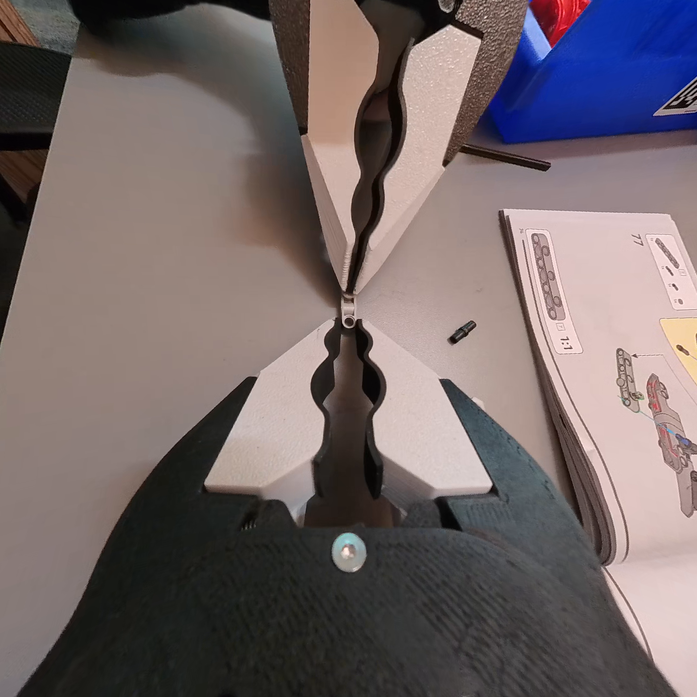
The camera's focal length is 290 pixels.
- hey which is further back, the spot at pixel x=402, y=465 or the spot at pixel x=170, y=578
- The spot at pixel x=402, y=465.
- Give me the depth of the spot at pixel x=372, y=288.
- Approximately 0.164 meters.
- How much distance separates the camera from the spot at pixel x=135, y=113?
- Approximately 0.178 meters.
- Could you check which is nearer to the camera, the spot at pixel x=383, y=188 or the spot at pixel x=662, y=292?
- The spot at pixel x=383, y=188.
